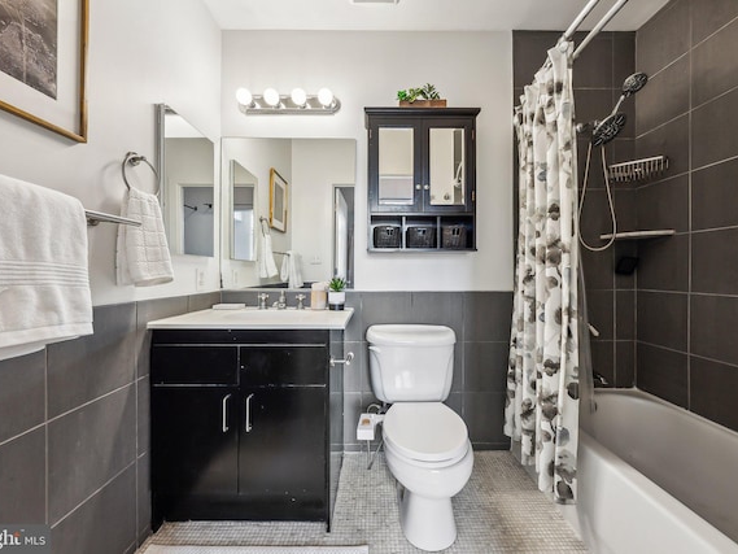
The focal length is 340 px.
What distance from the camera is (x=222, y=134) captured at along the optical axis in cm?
213

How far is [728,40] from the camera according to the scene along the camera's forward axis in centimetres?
146

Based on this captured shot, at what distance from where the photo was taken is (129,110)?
53.3 inches

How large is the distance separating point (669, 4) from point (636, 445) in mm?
2363

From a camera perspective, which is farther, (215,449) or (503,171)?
(503,171)

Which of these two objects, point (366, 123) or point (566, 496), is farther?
point (366, 123)

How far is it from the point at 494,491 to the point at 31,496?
6.05 ft

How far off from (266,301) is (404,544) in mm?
1421

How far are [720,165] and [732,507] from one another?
1.43 metres

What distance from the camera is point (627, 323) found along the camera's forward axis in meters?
2.03

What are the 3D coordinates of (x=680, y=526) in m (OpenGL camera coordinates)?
(0.88, -0.71, -0.94)

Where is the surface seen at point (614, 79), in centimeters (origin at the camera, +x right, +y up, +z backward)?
(151, 121, -204)

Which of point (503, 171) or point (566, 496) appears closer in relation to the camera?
point (566, 496)

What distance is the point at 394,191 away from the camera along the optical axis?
198 centimetres

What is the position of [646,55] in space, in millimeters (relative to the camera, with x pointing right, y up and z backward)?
(1630, 1300, -1948)

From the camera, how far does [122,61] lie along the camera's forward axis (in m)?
1.31

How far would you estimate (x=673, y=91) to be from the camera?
1736 mm

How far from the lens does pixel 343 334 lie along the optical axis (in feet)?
6.03

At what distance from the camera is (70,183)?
1.09m

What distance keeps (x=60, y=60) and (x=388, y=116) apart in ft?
4.62

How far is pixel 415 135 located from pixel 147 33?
1.32 metres
